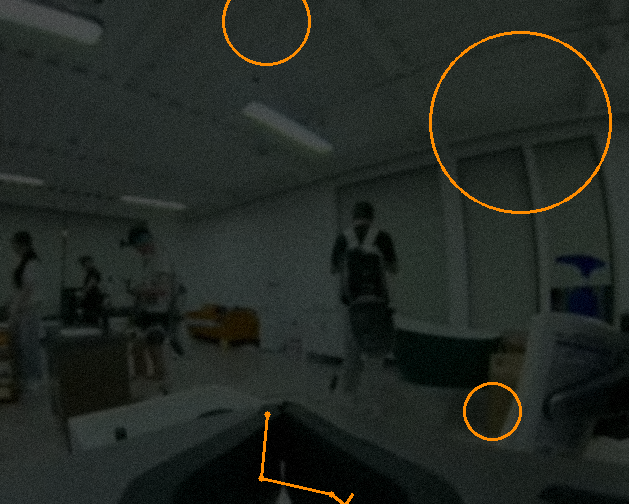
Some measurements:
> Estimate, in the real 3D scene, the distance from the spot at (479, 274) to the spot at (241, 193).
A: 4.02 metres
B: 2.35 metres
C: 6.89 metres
A: 4.02 metres
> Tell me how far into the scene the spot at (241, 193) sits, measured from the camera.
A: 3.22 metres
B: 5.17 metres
B: 5.17 metres
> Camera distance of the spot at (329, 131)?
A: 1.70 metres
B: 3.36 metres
B: 3.36 metres
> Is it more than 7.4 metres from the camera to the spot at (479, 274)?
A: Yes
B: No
B: No
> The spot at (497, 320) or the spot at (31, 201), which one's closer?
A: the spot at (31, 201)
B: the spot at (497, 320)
B: the spot at (497, 320)
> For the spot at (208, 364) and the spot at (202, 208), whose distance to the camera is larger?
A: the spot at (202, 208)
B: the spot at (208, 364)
A: the spot at (202, 208)
